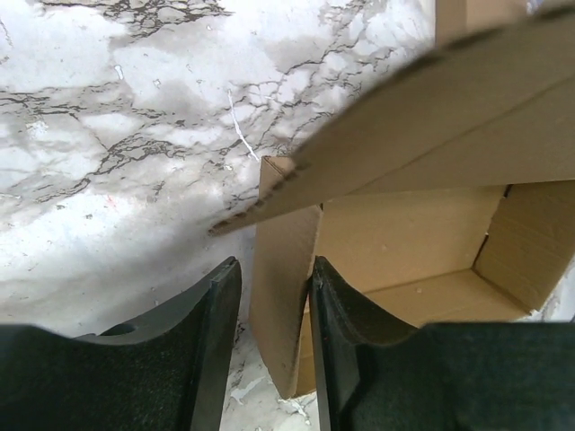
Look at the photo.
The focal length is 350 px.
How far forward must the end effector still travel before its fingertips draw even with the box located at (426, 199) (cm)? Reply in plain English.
The gripper's remaining advance to be level with the box located at (426, 199) is 6.7 cm.
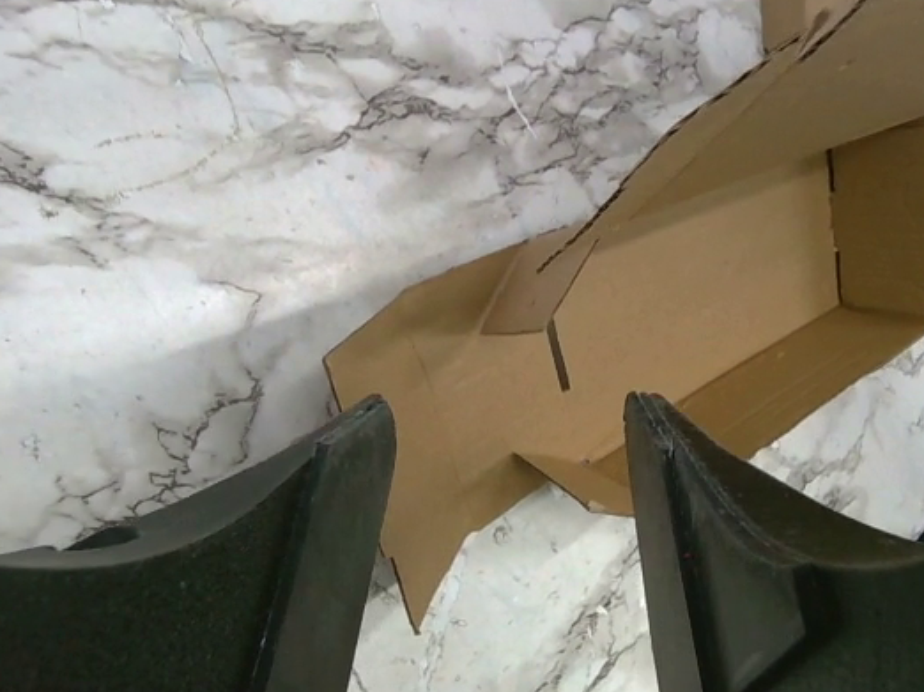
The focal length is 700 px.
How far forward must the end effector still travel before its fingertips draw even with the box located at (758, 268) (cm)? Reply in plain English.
The gripper's remaining advance to be level with the box located at (758, 268) is 15.0 cm.
